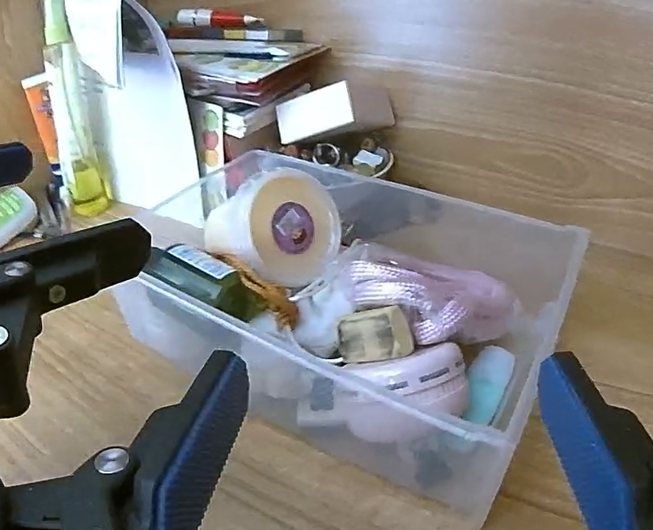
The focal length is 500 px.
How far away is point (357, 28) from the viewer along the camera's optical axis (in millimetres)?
395

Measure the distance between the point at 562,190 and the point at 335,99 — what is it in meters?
0.198

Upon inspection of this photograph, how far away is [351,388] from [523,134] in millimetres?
275

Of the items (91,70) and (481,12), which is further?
(91,70)

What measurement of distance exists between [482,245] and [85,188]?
0.373 meters

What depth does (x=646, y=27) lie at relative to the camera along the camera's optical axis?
0.892 ft

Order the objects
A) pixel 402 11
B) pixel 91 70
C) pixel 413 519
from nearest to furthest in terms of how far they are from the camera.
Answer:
pixel 413 519
pixel 402 11
pixel 91 70

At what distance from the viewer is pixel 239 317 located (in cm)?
26.5

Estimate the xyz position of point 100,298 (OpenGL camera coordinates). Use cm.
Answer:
(-17.6, -2.7, -36.1)

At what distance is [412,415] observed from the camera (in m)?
0.180

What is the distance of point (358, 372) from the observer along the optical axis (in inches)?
9.00

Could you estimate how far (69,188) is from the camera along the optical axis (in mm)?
451

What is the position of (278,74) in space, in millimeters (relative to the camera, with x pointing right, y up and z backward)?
(-41, 152, -382)

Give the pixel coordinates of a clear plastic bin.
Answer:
(480, 475)

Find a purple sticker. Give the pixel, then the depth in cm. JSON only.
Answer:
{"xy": [277, 232], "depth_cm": 26.8}

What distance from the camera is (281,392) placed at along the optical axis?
0.767 ft

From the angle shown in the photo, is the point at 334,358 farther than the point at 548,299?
No

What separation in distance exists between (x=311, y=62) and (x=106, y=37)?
179 millimetres

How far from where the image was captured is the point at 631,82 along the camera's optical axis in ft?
0.983
